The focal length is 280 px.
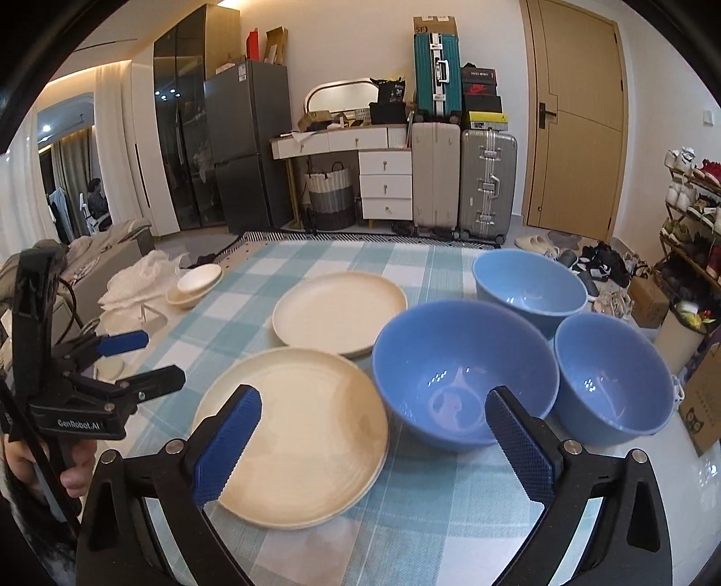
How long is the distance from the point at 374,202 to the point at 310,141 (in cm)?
69.3

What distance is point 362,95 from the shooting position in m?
1.771

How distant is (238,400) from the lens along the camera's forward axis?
0.290ft

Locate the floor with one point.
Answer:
(682, 481)

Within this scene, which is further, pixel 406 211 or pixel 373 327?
pixel 406 211

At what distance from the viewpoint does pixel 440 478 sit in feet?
0.779

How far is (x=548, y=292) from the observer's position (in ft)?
1.310

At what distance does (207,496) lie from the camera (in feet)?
0.185

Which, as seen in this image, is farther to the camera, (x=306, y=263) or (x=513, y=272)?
(x=306, y=263)

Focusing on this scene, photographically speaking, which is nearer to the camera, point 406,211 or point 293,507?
point 293,507

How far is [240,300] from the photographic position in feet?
1.713

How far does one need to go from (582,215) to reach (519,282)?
97.63 inches

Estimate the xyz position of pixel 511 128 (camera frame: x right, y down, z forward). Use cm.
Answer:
(117.6, -156.3, 175.4)

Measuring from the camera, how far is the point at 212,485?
0.199 feet

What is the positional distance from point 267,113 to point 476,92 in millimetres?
1649

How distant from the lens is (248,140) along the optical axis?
176.7 centimetres

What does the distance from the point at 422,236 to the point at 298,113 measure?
167.0 centimetres

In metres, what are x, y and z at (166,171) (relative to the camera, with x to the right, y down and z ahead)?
(-2.199, -1.490, 2.034)
